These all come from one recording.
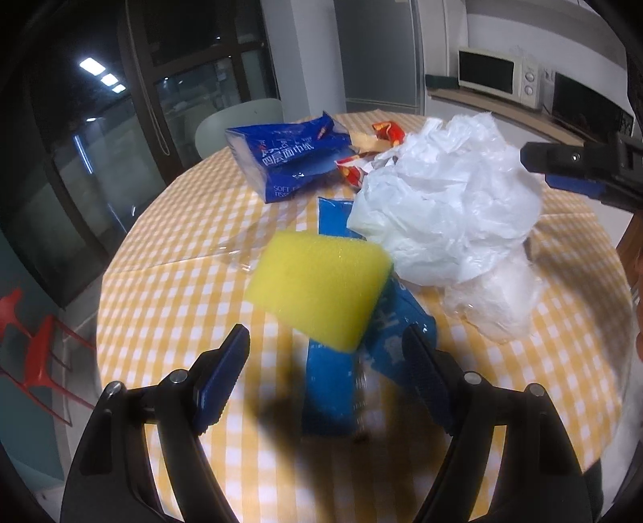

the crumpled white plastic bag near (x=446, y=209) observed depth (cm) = 11.2
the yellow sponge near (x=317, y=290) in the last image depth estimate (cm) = 13.4
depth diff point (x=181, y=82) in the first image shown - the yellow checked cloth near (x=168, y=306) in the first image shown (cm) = 94.1
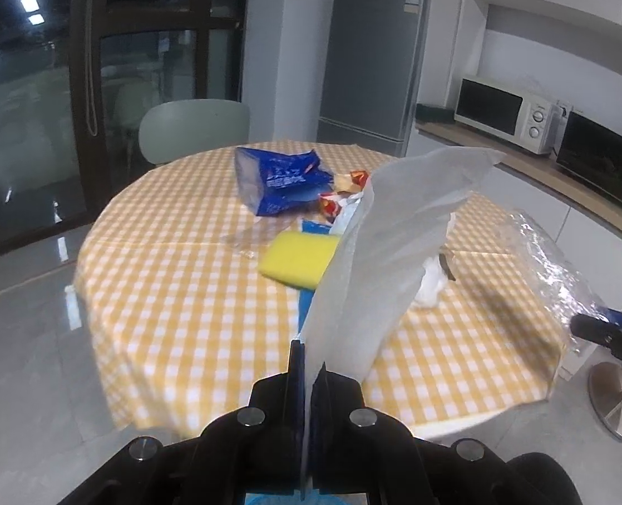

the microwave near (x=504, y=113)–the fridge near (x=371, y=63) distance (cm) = 63.8
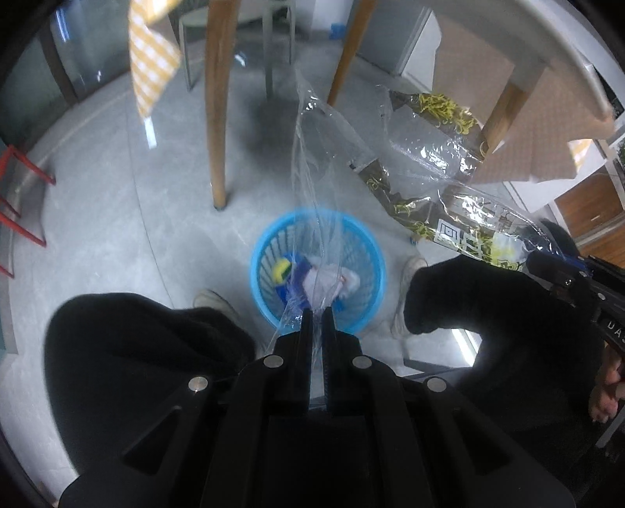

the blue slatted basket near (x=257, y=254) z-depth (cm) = 43.0
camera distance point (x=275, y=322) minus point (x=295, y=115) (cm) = -48.8
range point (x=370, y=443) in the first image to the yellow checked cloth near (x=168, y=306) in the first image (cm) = 19.9
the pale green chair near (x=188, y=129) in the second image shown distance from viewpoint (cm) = 124.5
